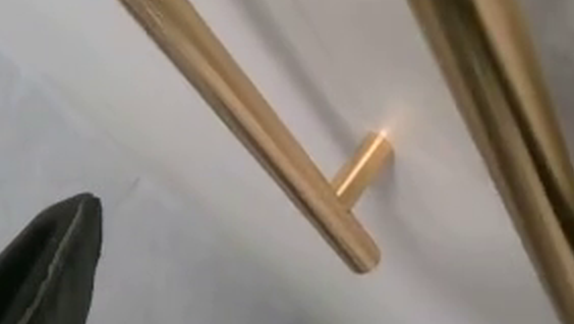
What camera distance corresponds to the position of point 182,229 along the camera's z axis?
0.660 metres

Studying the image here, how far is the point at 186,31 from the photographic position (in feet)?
0.513

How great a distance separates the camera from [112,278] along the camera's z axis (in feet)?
2.084

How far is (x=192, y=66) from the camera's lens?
0.160 m

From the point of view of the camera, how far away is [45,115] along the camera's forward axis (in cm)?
55.4

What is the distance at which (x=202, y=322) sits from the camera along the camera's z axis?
28.05 inches

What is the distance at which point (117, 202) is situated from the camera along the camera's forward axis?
2.005ft

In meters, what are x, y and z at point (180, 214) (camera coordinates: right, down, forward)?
(-0.105, 0.053, 0.653)

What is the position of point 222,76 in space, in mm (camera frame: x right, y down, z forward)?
(-15, -20, 164)

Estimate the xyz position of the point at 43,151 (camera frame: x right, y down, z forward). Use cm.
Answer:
(-20.1, -0.7, 56.0)

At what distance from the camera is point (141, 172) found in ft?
2.026

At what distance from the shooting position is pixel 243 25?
0.231 metres
